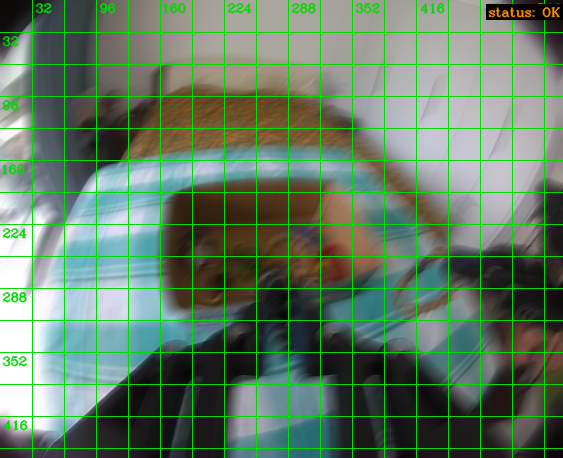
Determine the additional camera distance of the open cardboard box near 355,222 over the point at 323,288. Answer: 9.9 cm
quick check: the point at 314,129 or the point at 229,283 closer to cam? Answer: the point at 229,283
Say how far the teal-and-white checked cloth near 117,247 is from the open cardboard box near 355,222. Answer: 43.3 cm
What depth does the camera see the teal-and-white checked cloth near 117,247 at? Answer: 32.1 cm
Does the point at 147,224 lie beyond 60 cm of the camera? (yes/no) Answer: no
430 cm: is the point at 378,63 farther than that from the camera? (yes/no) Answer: no
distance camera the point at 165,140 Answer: 122.4 cm
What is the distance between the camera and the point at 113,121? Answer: 154.1 cm
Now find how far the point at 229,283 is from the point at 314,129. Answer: 171.9 cm
